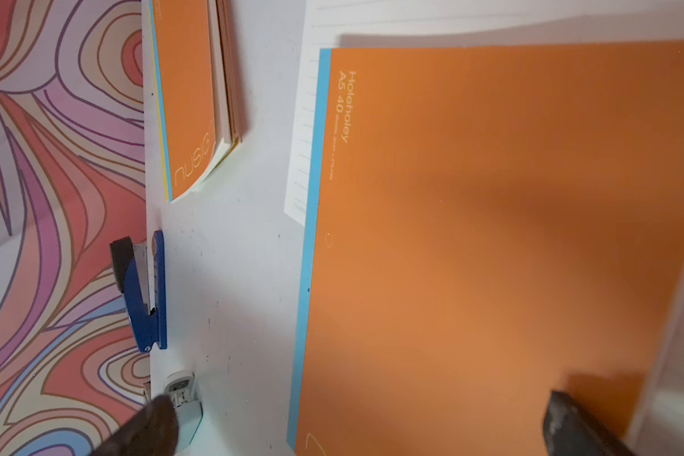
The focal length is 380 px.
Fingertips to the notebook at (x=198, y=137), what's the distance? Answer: The notebook at (x=198, y=137) sits 28.6 centimeters from the gripper's fingertips.
